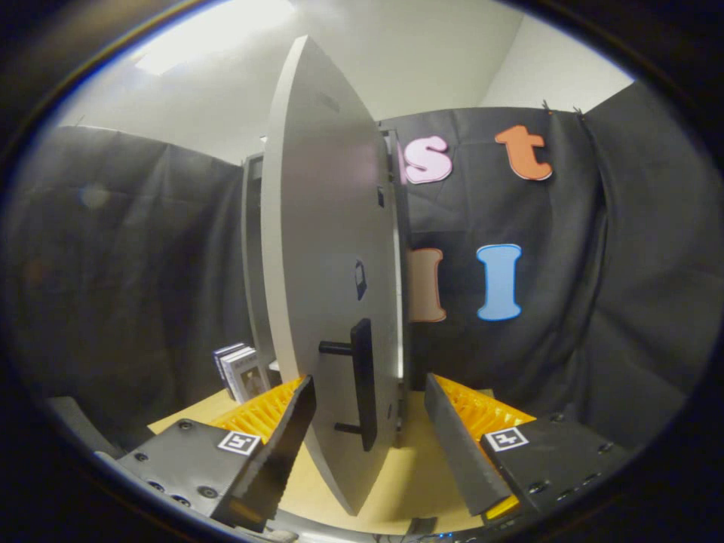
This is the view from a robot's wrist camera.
> what depth is the point at (176, 222) at
[A] 43 cm
[B] 24 cm
[C] 77 cm
[C] 77 cm
> Less than 230 cm from the camera: is that where the point at (210, 329) is?
[A] Yes
[B] No
[A] Yes
> How far does the point at (584, 246) lie from the point of view of this shot?
[A] 284 cm
[B] 162 cm
[C] 53 cm
[D] 92 cm
[C] 53 cm
> Need depth of the point at (489, 161) from the camera.
[A] 63 cm
[B] 138 cm
[A] 63 cm
